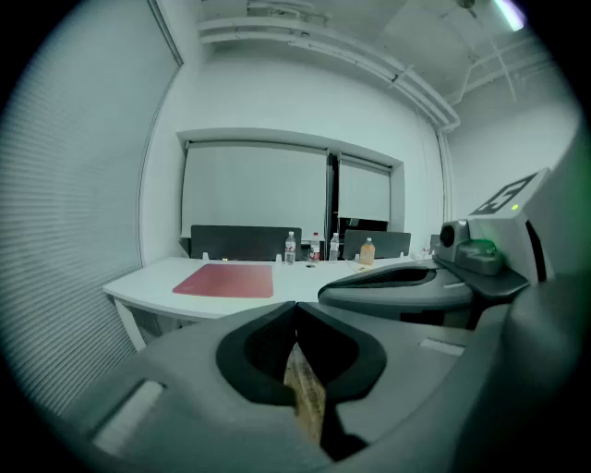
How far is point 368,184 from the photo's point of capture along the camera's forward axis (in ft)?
4.468

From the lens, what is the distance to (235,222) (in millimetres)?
1097

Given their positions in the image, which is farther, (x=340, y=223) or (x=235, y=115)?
(x=340, y=223)

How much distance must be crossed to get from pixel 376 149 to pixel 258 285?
1.521 m

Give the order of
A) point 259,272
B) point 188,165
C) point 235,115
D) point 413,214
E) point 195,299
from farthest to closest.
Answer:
point 413,214, point 188,165, point 235,115, point 259,272, point 195,299

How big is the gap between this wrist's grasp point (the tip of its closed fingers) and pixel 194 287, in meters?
0.639

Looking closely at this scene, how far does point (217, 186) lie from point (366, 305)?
4.169 feet

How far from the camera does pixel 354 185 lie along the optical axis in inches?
52.23

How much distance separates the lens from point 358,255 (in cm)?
109.0

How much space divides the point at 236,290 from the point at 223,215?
741mm

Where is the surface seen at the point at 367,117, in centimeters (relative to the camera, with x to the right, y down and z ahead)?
(72.4, -119.0, 108.3)

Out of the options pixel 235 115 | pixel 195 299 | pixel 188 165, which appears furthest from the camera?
pixel 188 165

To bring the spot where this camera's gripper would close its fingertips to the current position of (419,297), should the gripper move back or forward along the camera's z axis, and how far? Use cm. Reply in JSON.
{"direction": "back", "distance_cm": 5.6}

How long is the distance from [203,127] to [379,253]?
1836mm

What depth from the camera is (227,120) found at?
857 mm

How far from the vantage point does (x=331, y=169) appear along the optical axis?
1259 mm

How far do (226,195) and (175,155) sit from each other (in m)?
0.576

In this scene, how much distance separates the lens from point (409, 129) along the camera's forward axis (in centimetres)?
121.5

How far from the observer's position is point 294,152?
3.719 ft

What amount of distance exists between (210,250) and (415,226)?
201.9 centimetres

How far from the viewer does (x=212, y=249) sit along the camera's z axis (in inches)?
35.76

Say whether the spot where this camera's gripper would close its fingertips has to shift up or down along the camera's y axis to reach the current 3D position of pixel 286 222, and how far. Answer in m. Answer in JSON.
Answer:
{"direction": "up", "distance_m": 0.158}

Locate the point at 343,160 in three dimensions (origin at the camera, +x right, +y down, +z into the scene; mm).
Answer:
(477, -752, 1278)

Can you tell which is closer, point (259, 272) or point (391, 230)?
point (259, 272)

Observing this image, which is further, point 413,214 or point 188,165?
point 413,214

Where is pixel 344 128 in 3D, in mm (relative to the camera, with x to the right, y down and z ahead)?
(442, -955, 1046)

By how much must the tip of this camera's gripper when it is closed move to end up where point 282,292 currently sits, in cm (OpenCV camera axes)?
(-6.7, 19.5, 46.0)
